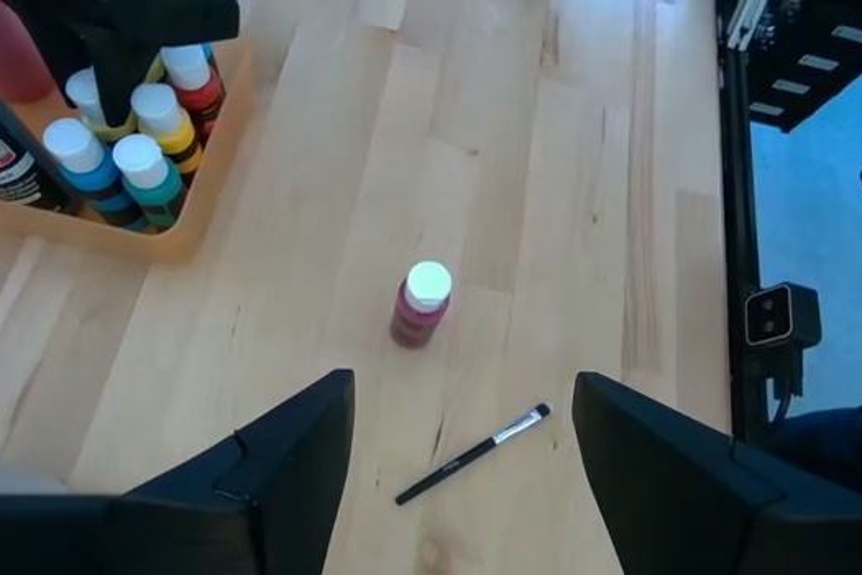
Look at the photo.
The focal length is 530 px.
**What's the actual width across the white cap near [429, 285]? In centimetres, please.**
Approximately 2.7 cm

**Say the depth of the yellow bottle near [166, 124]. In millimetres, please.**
Approximately 346 mm

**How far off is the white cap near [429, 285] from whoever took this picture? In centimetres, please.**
Approximately 32.0 cm

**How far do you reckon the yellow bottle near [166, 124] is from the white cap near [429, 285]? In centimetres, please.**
Approximately 20.3 cm

